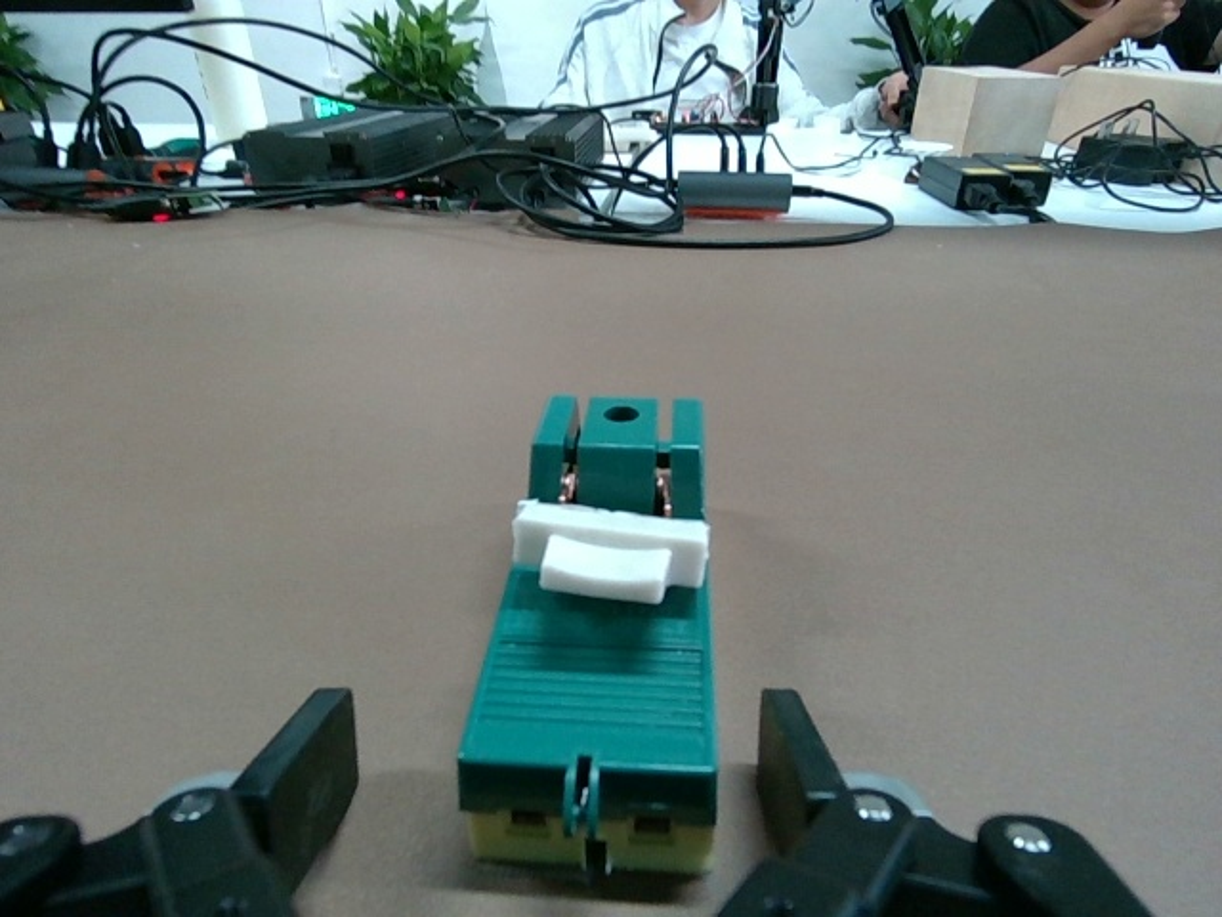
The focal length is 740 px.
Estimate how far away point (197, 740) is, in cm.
15.8
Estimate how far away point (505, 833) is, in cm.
13.0
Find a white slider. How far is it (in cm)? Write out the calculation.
Location: (592, 553)
Edges: (513, 541), (705, 566)
Size in pixels = sqrt((705 - 513)^2 + (566 - 541)^2) = 194 px
Actual size ≈ 3.7 cm
Distance = focal length * actual size / size in pixels = 740 * 3.7 / 194 = 14.1 cm
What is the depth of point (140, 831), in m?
0.102
